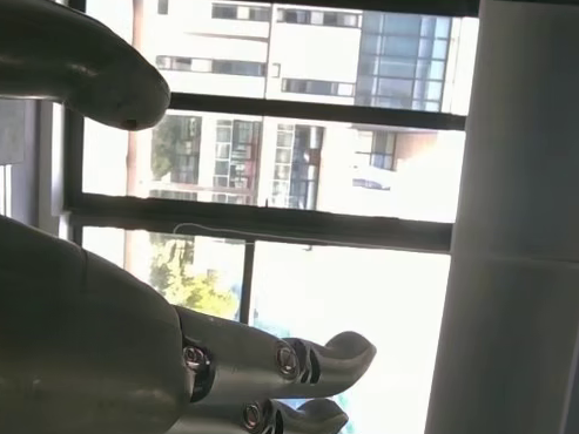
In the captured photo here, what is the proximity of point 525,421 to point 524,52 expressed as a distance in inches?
67.53

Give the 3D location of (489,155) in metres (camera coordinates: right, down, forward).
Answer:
(0.866, -0.270, 2.304)

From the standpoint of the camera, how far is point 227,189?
2589 millimetres

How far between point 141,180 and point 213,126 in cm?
47.0

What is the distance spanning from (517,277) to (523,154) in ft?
1.828

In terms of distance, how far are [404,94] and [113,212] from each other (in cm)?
158.1

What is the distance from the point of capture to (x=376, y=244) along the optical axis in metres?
2.532

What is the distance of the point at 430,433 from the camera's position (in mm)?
2560

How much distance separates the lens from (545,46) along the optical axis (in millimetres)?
2226

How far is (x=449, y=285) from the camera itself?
2.419 metres

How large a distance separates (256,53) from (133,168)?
85.8 cm

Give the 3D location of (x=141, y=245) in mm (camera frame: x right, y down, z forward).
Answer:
(-783, 152, 2614)

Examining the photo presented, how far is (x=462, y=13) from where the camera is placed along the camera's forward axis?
243.4cm

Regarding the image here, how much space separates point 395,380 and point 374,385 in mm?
112

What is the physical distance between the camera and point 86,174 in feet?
8.426

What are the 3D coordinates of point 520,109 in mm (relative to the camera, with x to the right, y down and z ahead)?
(986, -462, 2268)

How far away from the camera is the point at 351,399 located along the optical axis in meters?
2.752

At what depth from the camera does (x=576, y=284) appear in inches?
94.46
